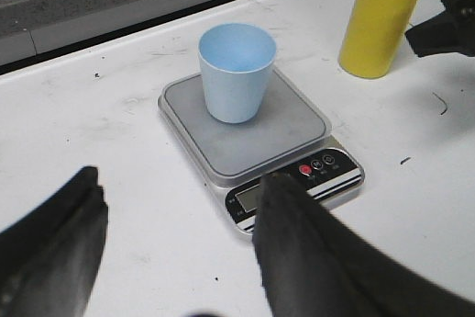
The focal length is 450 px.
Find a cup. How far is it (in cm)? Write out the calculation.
Location: (236, 51)
Edge pixels: (237, 23), (237, 122)
Span in pixels = 122 - 23 = 99 px
Physical span ≈ 9.9 cm
Depth = focal length * physical span / span in pixels = 450 * 9.9 / 99 = 45.0 cm
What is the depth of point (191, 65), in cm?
58.8
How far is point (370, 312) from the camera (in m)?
0.07
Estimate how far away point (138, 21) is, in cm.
63.7
